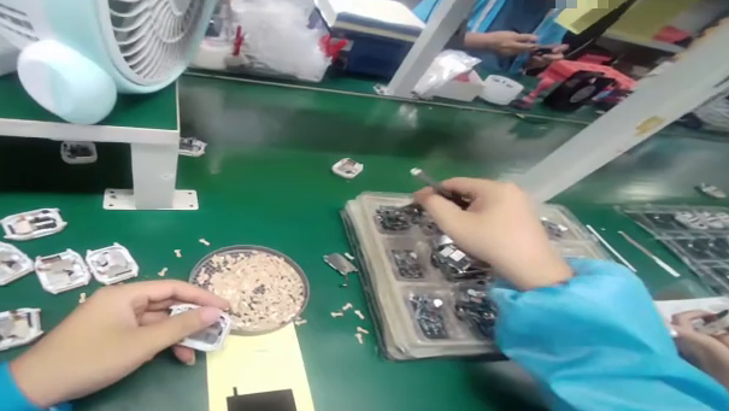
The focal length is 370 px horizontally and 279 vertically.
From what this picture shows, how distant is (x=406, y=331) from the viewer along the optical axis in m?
0.339

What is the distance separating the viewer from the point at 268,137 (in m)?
0.870

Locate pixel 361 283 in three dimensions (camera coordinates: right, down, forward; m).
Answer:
(-0.005, 0.113, 0.411)

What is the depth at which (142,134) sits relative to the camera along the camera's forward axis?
0.283m

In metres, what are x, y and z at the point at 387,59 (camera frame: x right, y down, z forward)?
(0.042, -0.422, 0.869)

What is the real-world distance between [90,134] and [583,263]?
1.379 feet

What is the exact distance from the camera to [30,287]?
0.266m

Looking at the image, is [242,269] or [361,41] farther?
[361,41]

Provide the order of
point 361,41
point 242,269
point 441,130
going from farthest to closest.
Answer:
1. point 441,130
2. point 361,41
3. point 242,269

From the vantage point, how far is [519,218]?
1.107 ft

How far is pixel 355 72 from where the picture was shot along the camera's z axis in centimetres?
82.7

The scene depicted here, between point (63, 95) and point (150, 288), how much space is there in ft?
0.595

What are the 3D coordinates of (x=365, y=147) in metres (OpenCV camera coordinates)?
(-0.004, -0.210, 1.063)

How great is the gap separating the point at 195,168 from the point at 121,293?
692 mm

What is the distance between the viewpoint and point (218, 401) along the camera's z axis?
0.265m

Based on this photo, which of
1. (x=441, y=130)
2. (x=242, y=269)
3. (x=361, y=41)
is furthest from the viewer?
(x=441, y=130)

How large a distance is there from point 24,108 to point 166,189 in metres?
0.146

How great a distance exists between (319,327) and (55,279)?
0.250m

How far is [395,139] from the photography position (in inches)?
41.58

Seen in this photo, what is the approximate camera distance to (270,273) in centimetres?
36.8

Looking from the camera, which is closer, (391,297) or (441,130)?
(391,297)

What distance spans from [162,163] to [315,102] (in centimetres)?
56.7
